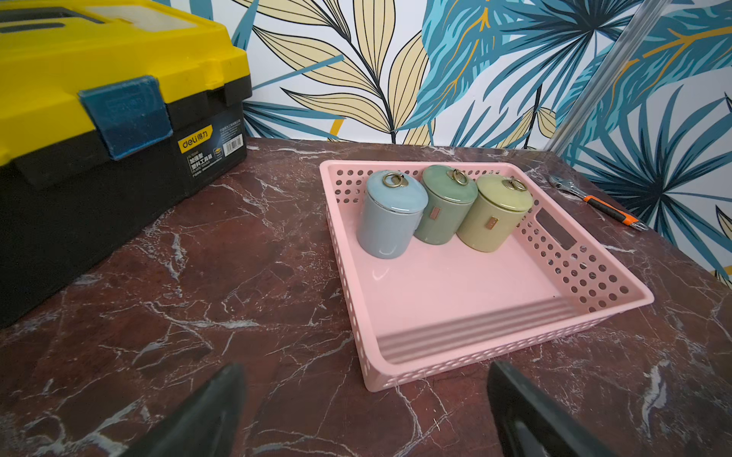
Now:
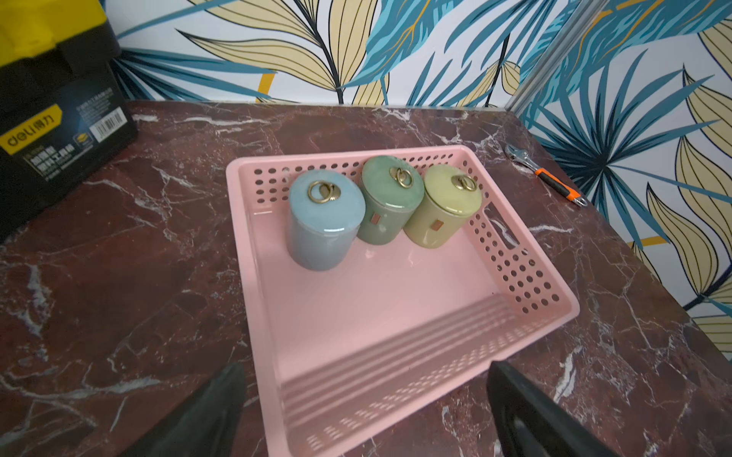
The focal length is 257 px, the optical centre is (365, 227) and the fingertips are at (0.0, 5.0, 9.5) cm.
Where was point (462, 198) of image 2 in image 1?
[515, 197]
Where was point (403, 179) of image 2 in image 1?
[459, 178]
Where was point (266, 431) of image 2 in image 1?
[366, 352]
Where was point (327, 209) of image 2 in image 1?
[397, 193]
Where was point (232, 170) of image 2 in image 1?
[324, 166]
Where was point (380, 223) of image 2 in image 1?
[438, 219]
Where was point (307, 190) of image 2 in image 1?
[382, 179]
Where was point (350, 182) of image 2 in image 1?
[414, 179]
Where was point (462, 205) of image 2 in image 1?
[515, 202]
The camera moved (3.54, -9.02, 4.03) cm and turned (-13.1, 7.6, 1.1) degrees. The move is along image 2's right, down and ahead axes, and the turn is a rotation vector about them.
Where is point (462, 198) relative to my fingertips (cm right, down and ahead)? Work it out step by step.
Same point in image 1: (515, 197)
Lens distortion: small
Without the rotation = (515, 197) rotated by (13.1, -7.6, -1.1) degrees = (478, 136)
Disparity in y = 136 − 198 = -62 px
Pixels from centre = 136 − 227 = -91 px
Depth = (focal length × move down − pixels from centre × move ahead) ÷ disparity = (257 × (-9.02) − (-91) × 4.03) ÷ (-62) = (-2318.14 − (-366.73)) ÷ (-62) = -1951.41 ÷ (-62) = 31.5 cm
Right of the camera ≈ 11.9 cm
Down from the camera ≈ -3.3 cm
From the fingertips = (right, down, depth) − fingertips = (11.9, -3.3, 31.5) − (0.0, 5.0, 9.5) = (11.9, -8.3, 22.0) cm
Would closing now pinch that exact spot? no
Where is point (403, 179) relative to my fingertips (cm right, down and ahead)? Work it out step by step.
Same point in image 1: (459, 178)
Lens distortion: small
Without the rotation = (459, 178) rotated by (13.1, -7.6, -1.1) degrees = (426, 115)
Disparity in y = 115 − 179 = -64 px
Pixels from centre = 115 − 227 = -112 px
Depth = (focal length × move down − pixels from centre × move ahead) ÷ disparity = (257 × (-9.02) − (-112) × 4.03) ÷ (-64) = (-2318.14 − (-451.36)) ÷ (-64) = -1866.78 ÷ (-64) = 29.2 cm
Right of the camera ≈ 4.3 cm
Down from the camera ≈ -5.1 cm
From the fingertips = (right, down, depth) − fingertips = (4.3, -5.1, 29.2) − (0.0, 5.0, 9.5) = (4.3, -10.1, 19.7) cm
Would closing now pinch that exact spot? no
